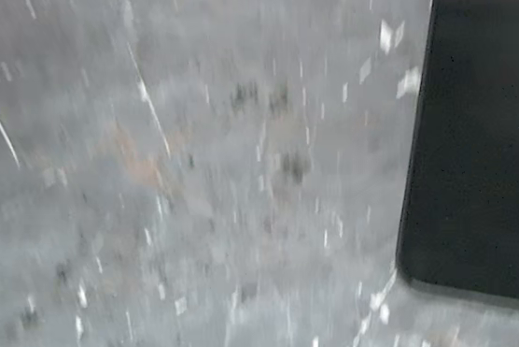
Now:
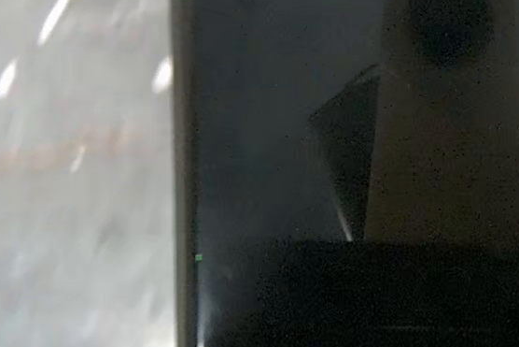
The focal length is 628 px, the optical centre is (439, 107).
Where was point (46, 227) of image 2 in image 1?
[354, 131]
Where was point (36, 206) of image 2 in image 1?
[352, 123]
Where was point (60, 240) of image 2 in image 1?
[359, 136]
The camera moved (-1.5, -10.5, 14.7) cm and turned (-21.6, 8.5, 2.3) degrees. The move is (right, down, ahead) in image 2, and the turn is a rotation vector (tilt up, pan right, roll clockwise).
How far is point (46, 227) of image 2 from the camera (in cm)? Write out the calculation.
In image 1: (354, 131)
Lens distortion: small, but non-square pixels can throw off triangulation
Depth by eye ≈ 10.0 cm
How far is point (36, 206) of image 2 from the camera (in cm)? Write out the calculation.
In image 1: (352, 123)
Lens distortion: small, but non-square pixels can throw off triangulation
Depth by eye ≈ 10.0 cm
